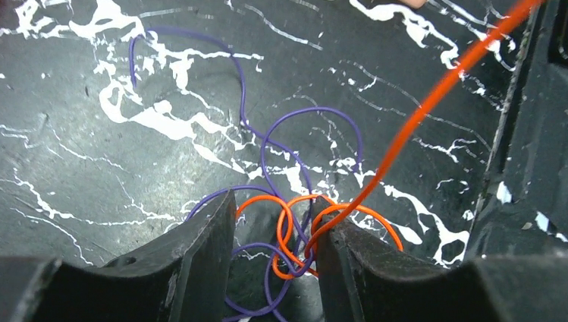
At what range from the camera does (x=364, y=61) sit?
211 millimetres

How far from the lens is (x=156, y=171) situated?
16.0 centimetres

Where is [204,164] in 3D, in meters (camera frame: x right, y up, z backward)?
(-0.041, -0.002, -0.167)

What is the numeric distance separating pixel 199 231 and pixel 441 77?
19.7cm

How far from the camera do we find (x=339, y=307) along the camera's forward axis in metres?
0.086

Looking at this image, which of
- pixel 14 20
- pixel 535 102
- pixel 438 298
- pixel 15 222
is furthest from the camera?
pixel 535 102

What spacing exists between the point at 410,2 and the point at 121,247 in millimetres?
239

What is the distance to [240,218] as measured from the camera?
16.3cm

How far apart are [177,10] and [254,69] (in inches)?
2.22

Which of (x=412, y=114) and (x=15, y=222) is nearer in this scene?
(x=15, y=222)

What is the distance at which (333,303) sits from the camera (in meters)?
0.094

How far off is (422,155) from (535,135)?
0.324ft

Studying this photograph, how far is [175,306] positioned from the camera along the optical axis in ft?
0.214

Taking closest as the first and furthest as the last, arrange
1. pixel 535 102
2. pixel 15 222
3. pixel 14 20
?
pixel 15 222 < pixel 14 20 < pixel 535 102

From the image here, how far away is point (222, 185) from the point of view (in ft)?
0.544

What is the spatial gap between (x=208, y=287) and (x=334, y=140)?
0.117m

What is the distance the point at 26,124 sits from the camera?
5.95 inches

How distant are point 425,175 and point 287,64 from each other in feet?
0.347

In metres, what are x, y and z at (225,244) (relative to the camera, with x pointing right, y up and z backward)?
(-0.023, -0.032, -0.126)

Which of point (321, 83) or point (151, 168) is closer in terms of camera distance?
point (151, 168)

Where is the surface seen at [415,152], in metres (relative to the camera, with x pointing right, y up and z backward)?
(0.080, 0.005, -0.201)

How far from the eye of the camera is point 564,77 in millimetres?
257
